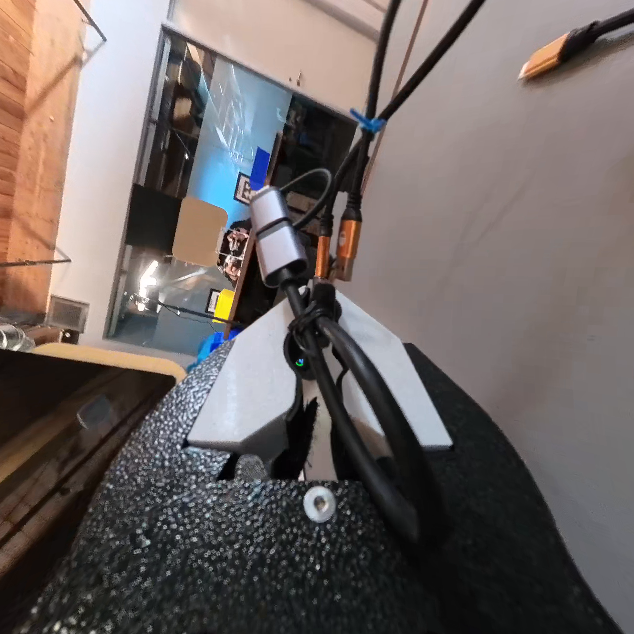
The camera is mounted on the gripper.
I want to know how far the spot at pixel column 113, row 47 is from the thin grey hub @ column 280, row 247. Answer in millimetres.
approx. 4526 millimetres
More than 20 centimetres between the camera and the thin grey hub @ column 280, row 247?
no
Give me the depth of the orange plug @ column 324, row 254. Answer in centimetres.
approx. 13.7 centimetres
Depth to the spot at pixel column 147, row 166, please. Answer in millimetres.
approx. 3254 millimetres
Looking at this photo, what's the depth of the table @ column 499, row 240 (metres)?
approx. 0.138 metres
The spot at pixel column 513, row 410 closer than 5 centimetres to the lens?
no
